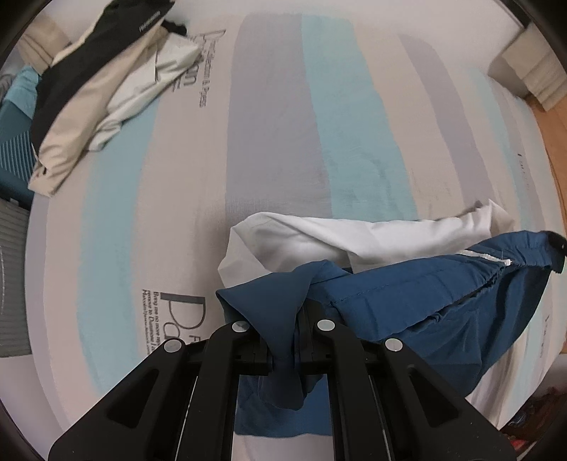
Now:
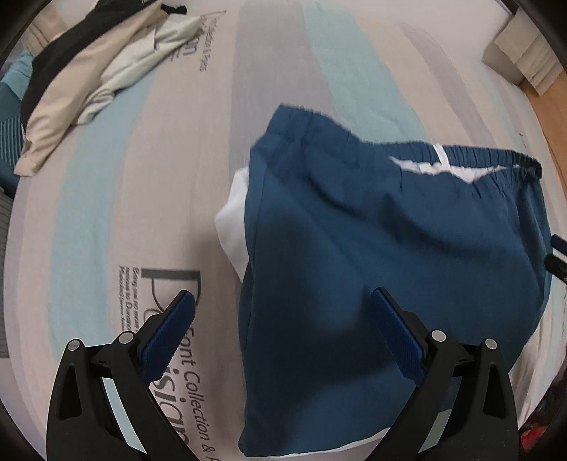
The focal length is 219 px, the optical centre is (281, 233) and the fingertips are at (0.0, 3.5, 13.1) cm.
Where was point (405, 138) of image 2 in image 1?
[383, 185]
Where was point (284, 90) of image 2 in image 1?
[275, 131]
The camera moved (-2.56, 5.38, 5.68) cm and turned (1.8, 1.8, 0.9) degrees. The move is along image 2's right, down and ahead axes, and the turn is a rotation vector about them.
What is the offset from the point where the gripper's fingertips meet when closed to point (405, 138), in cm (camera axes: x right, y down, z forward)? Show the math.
Same point in image 1: (383, 185)
Lens distortion: too large to triangulate
Depth ≈ 24.3 cm
Right of the camera ≈ 17.0 cm
Down from the camera ≈ -13.0 cm
From the fingertips = (right, down, depth) - fingertips = (17.0, -13.0, 24.3) - (0.0, 3.5, 13.1) = (17.0, -16.5, 11.2) cm
Between the fingers? no
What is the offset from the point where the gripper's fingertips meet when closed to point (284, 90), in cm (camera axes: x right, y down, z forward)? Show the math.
Same point in image 1: (275, 131)
Lens distortion: too large to triangulate
Depth ≈ 26.1 cm
Right of the camera ≈ 0.4 cm
Down from the camera ≈ -20.1 cm
From the fingertips = (right, down, depth) - fingertips = (0.4, -20.1, 26.1) - (0.0, 3.5, 13.1) = (0.4, -23.6, 13.0) cm
Between the fingers? no
